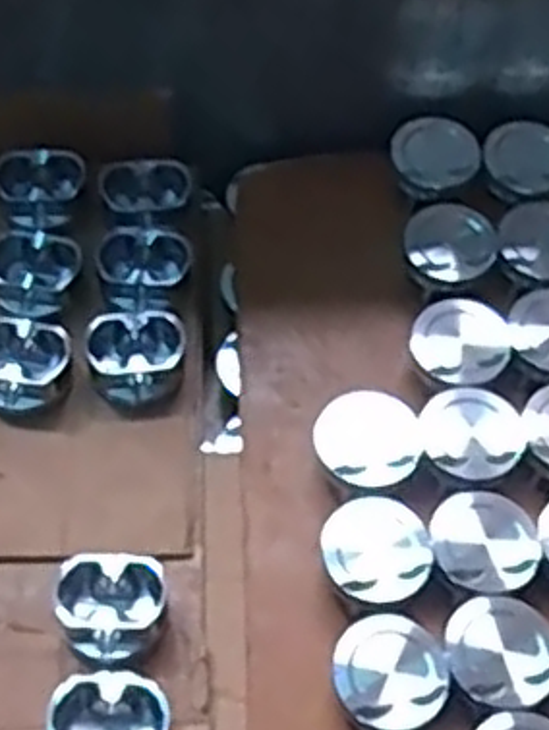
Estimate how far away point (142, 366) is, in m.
0.875
